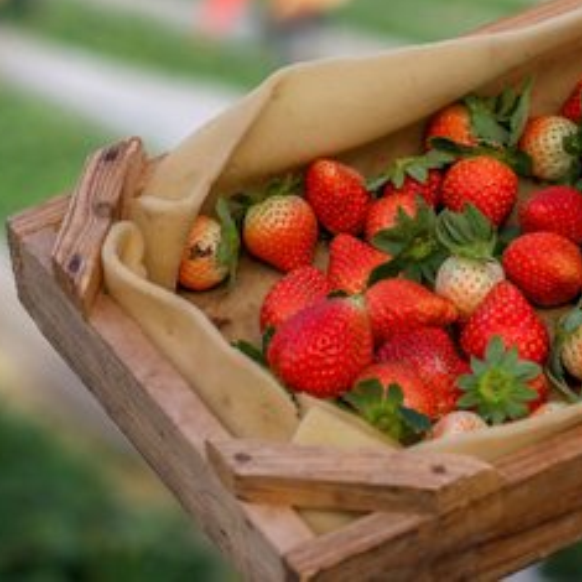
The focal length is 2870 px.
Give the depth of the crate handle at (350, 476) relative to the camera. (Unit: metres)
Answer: 0.931
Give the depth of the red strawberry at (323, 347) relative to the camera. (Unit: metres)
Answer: 1.008
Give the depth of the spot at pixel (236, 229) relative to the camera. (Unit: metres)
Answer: 1.086
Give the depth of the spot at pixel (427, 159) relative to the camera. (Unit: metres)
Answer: 1.110
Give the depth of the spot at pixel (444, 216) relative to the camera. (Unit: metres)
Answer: 1.082
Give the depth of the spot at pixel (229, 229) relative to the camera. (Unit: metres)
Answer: 1.077
